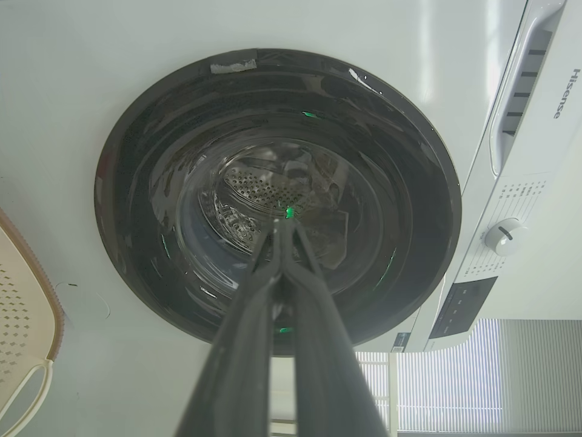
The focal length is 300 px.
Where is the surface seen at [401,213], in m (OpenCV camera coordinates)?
(0.150, -0.006, 0.405)

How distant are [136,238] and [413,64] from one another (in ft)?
1.36

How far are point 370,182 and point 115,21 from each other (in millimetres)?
351

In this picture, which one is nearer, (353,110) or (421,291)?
(353,110)

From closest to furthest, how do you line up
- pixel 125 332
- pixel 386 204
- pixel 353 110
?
pixel 353 110 < pixel 386 204 < pixel 125 332

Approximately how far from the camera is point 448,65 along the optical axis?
0.32 metres

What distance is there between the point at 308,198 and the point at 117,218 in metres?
0.27

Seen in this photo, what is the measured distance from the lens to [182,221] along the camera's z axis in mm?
434

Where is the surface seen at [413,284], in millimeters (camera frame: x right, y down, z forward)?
(188, 101, 456)

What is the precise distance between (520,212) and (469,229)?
7.7cm

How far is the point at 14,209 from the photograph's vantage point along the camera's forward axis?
0.46 m

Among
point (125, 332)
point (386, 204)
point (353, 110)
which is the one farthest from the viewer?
point (125, 332)

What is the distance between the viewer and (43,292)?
1.356 feet

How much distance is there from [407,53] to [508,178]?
23.4 cm

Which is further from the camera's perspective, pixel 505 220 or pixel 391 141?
pixel 505 220

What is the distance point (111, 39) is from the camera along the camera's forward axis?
0.32 meters

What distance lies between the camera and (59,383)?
58.9cm

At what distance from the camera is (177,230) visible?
437 mm

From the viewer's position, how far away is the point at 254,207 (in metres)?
0.48

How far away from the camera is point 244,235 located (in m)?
0.51

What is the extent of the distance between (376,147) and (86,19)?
355mm

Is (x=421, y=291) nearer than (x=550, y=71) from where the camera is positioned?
No

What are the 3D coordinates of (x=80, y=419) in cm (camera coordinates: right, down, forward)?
(-47.4, 45.4, 64.9)
